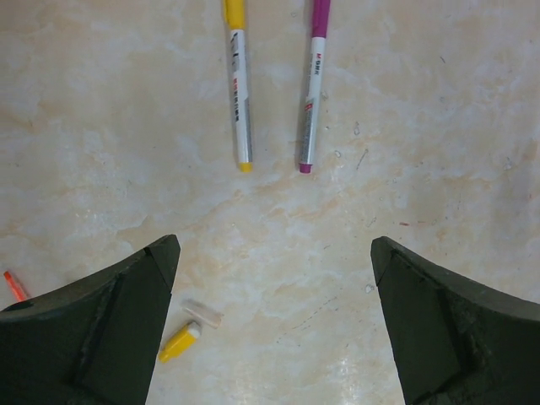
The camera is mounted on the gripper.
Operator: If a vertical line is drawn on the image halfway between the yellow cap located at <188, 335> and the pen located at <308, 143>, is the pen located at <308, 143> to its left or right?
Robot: right
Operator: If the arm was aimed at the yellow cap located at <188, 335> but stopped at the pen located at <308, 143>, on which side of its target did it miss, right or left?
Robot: right
